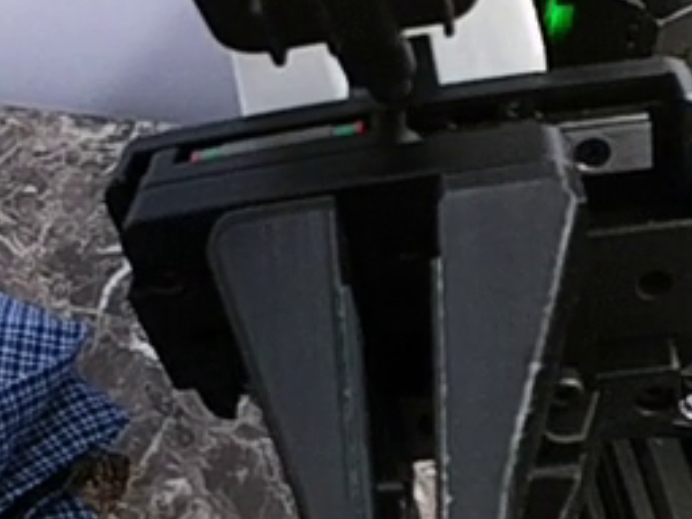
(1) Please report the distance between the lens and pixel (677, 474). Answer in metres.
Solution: 0.426 m.
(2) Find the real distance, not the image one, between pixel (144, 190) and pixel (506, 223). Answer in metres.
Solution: 0.061 m.
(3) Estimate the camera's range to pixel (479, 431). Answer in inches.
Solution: 4.4 in.
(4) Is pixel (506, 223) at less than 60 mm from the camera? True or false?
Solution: False.
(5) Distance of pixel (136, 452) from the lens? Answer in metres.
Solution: 0.376 m.
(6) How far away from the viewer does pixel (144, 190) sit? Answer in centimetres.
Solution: 15.3 cm.
